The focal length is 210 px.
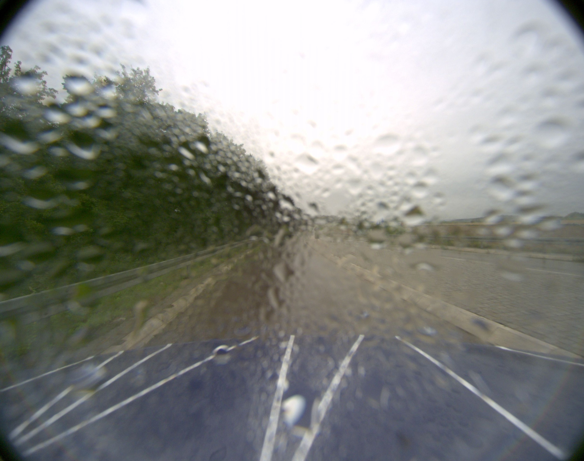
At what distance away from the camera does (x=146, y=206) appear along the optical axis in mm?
11636

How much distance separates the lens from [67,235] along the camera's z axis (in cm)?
672

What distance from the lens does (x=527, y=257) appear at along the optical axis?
953cm

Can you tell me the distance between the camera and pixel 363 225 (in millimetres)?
39318

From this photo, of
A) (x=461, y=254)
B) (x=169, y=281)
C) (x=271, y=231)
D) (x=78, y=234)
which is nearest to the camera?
(x=169, y=281)

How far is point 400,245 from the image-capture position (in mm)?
17748

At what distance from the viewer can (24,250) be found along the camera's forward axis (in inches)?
239

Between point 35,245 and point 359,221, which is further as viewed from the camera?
point 359,221

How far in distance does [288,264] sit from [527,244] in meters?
11.6

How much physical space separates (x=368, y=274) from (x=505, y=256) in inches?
356

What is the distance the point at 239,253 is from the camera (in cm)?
1364

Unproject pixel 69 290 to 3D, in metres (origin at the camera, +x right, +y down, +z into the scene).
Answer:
(-6.34, 1.64, 5.81)

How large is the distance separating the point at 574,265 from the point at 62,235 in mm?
18229

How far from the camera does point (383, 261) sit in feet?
27.5

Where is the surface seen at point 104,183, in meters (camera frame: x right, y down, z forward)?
(-9.46, -2.48, 10.29)

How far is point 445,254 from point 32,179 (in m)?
20.3

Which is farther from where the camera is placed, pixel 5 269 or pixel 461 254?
pixel 461 254

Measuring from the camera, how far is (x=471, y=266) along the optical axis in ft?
22.5

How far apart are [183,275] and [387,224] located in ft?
113

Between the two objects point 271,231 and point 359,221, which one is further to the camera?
point 271,231

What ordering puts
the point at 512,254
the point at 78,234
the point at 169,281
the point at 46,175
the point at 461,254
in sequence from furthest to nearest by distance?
the point at 461,254 > the point at 512,254 > the point at 46,175 > the point at 78,234 > the point at 169,281

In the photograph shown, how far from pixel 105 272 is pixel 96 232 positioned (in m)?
3.03

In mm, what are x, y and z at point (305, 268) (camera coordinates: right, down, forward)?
(522, 1466, 8496)
